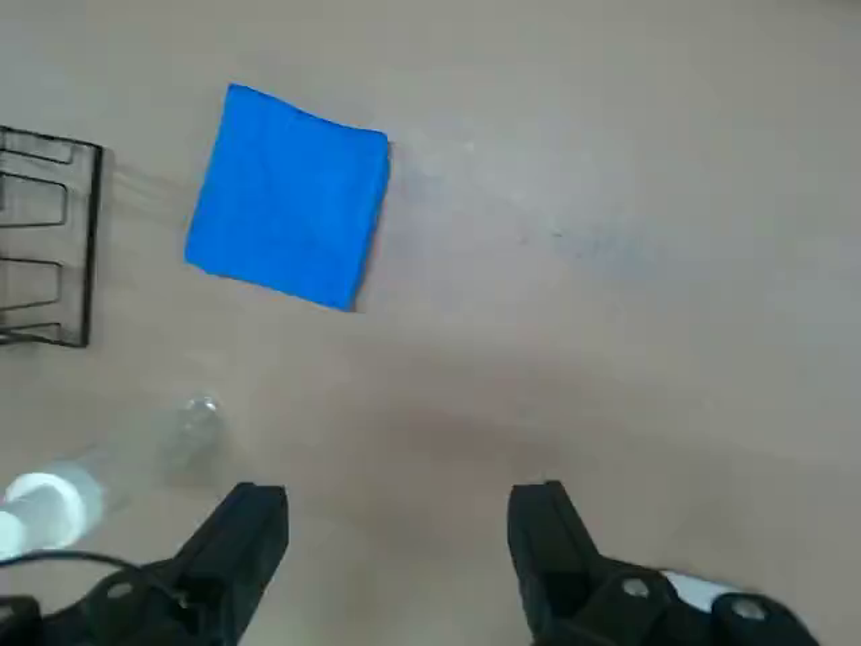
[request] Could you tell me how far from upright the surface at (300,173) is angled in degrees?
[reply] 85°
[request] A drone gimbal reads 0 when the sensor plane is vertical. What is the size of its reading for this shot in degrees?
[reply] 81°
